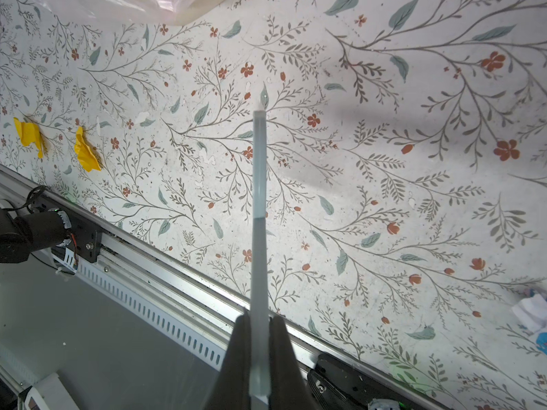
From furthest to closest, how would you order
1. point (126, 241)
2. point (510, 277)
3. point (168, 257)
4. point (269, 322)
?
point (126, 241), point (168, 257), point (510, 277), point (269, 322)

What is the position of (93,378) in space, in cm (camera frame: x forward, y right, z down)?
(47.2, -38.2, 34.5)

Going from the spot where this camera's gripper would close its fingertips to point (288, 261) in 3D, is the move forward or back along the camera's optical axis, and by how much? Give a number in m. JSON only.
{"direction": "forward", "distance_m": 0.207}

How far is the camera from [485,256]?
0.781 feet

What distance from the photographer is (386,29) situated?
0.235 m

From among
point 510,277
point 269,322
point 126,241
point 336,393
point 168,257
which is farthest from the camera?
point 126,241

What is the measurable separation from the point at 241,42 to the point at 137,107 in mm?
190

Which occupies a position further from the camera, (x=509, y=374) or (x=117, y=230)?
(x=117, y=230)

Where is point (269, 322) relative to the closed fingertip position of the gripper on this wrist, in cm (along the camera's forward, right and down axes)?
(-0.6, 0.5, -0.6)

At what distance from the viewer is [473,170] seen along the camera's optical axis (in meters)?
0.231

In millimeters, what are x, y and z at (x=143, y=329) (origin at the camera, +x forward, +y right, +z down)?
(404, -235, 209)

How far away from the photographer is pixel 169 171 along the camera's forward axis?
0.341 meters

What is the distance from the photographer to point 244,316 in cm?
8.9

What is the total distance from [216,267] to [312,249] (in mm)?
145

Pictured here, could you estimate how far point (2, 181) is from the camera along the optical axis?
19.20 inches

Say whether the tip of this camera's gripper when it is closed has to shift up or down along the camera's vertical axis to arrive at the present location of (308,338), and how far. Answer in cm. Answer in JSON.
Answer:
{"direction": "down", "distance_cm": 11.5}

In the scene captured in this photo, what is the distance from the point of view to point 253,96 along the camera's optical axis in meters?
0.286

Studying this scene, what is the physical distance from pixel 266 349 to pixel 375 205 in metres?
0.220

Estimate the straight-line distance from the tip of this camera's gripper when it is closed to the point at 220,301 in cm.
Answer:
27.4

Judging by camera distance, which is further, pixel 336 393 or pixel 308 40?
pixel 336 393

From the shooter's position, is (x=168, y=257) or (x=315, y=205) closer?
(x=315, y=205)

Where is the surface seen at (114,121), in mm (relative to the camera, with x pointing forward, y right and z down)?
(363, -264, -130)

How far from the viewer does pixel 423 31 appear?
22.7cm

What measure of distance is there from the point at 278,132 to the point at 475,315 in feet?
0.906

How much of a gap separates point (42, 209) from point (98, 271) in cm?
17.3

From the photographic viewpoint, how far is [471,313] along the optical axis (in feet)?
0.814

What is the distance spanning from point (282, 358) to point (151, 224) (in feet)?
1.181
